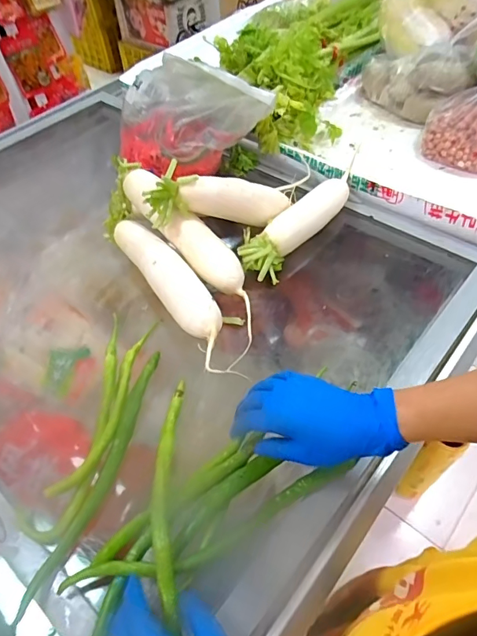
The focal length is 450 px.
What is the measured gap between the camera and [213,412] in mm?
629

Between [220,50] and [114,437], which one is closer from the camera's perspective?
[114,437]

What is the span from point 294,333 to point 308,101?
0.44 m

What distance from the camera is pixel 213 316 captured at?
55.6 cm

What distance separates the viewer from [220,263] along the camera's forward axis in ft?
2.04

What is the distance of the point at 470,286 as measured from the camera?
622 mm

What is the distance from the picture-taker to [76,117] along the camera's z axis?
1.01 m

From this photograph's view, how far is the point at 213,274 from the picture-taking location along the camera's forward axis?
618mm

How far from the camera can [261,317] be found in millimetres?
804

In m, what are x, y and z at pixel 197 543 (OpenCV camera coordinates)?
(-0.038, 0.211, 0.423)

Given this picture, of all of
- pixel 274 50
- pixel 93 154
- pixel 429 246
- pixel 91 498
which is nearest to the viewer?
pixel 91 498

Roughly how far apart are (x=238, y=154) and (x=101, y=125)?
1.287 feet

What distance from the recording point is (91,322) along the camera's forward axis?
0.82m

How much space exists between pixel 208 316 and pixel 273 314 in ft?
0.94

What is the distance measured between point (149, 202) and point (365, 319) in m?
0.48

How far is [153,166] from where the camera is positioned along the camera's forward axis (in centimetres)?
74.4

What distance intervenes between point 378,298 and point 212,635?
0.67 m

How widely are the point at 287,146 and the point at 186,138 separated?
193 mm

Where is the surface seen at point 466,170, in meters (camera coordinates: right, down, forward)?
(0.387, -0.251, 0.767)

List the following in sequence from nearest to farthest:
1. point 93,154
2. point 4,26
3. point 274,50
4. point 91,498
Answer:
point 91,498
point 274,50
point 93,154
point 4,26

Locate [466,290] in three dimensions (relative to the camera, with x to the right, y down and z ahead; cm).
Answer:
(31.2, -3.7, 61.8)

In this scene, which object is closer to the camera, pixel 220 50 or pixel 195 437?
pixel 195 437

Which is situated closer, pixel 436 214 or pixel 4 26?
pixel 436 214
